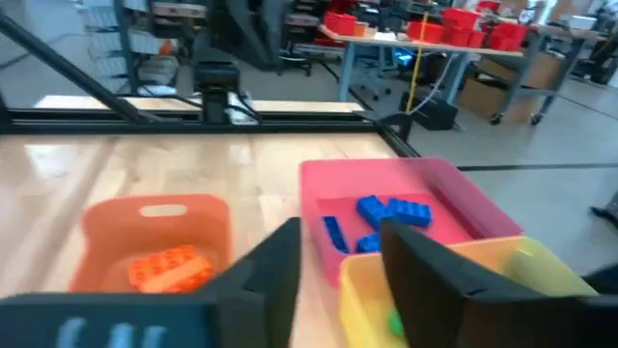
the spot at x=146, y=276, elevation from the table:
3.5 cm
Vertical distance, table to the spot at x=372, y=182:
2.8 cm
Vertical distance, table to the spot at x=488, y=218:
4.7 cm
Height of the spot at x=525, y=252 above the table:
5.4 cm
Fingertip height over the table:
23.1 cm
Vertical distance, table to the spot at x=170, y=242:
2.1 cm
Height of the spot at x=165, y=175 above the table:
0.0 cm
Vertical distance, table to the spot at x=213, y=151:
0.0 cm
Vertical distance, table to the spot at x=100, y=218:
6.9 cm
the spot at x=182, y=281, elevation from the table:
3.7 cm
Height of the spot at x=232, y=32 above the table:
23.9 cm
